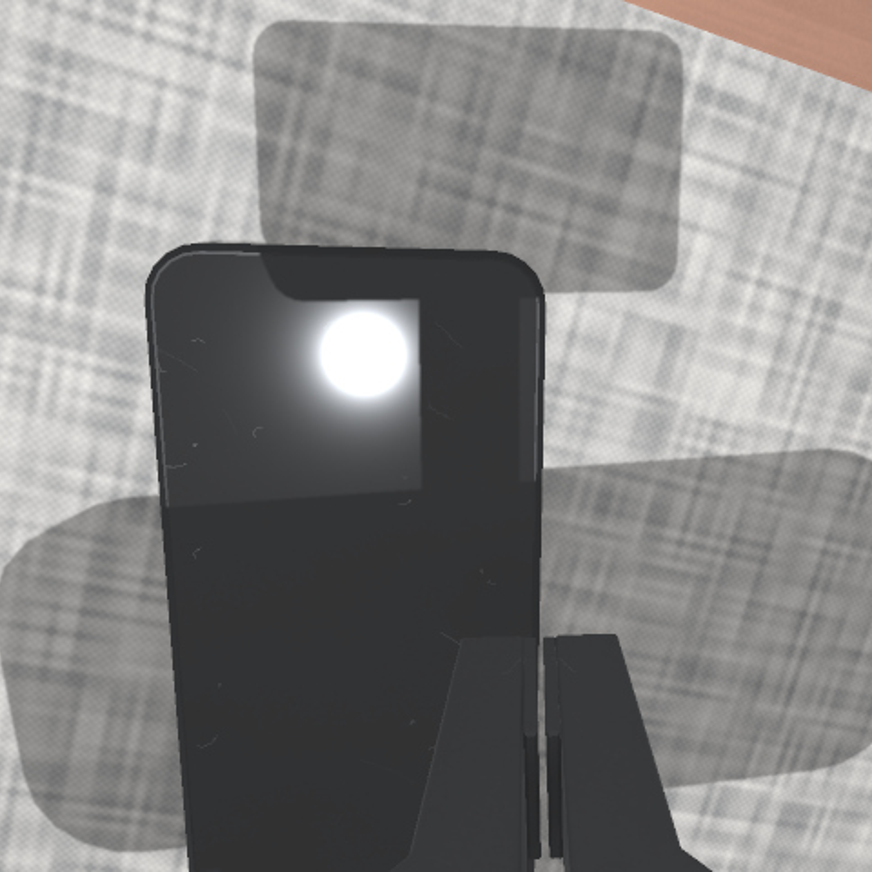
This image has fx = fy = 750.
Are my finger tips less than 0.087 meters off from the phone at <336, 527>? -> yep
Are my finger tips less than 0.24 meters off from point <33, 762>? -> yep
